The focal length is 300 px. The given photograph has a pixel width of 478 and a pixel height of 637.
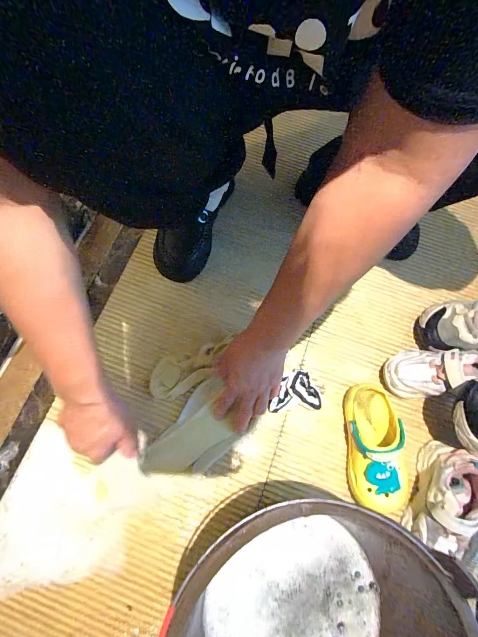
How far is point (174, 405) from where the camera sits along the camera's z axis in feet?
1.531

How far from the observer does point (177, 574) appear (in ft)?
1.318

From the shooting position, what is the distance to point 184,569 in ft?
1.327

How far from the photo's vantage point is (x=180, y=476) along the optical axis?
43.7cm

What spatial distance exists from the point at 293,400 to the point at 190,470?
18.9 centimetres

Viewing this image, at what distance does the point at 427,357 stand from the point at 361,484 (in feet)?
0.710

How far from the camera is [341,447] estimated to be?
0.464 meters

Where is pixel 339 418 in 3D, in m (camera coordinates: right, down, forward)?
(0.161, 0.162, 0.478)

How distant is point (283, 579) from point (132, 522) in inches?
8.43

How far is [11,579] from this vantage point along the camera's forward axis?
39.1cm

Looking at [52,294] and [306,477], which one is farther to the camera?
[306,477]

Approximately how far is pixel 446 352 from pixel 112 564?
56.3 centimetres

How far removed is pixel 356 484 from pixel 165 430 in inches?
11.35

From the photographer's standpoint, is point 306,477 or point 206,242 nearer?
point 306,477

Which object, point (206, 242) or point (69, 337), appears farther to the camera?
point (206, 242)

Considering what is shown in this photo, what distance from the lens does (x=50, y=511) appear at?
1.368 feet

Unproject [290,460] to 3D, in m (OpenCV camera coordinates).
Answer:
(0.078, 0.218, 0.453)

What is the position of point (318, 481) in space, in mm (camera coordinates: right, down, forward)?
(119, 244, 444)

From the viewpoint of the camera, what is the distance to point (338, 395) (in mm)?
489

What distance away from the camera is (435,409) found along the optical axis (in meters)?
0.505

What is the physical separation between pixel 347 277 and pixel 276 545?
1.116ft
